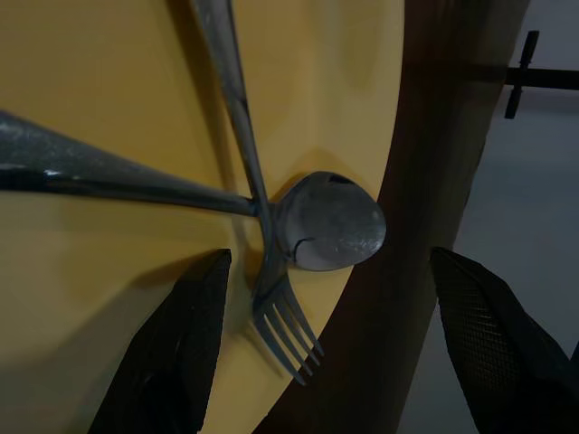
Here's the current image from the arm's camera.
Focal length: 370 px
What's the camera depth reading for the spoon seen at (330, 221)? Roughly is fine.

0.12 meters.

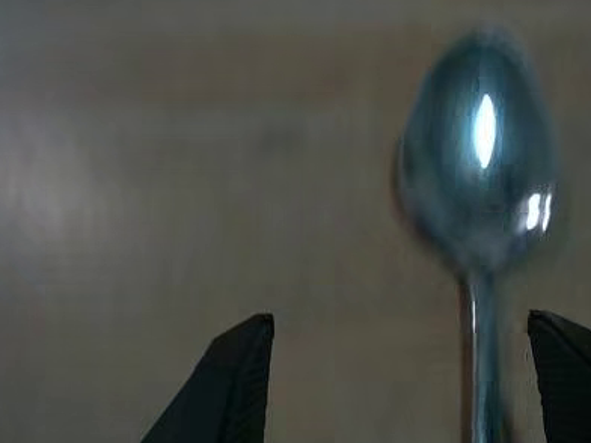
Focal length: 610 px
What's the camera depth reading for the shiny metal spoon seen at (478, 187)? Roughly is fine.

0.14 meters.

